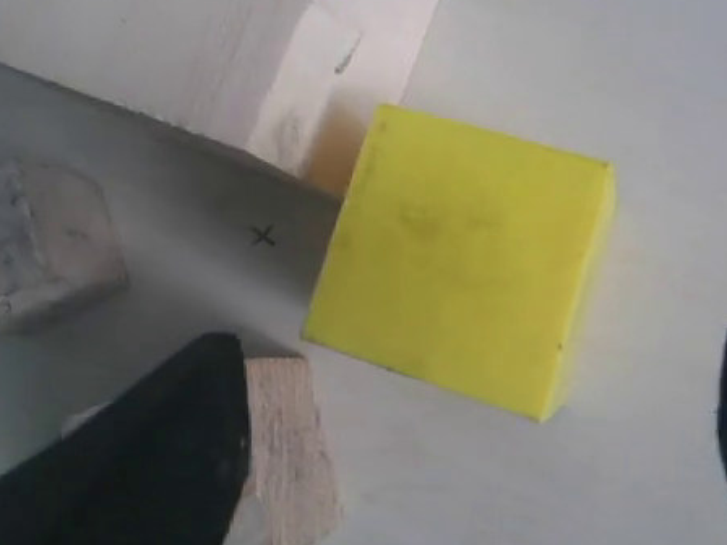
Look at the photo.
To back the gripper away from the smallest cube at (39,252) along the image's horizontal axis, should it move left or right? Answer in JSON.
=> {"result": "right"}
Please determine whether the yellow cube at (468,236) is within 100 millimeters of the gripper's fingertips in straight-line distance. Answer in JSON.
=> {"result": true}
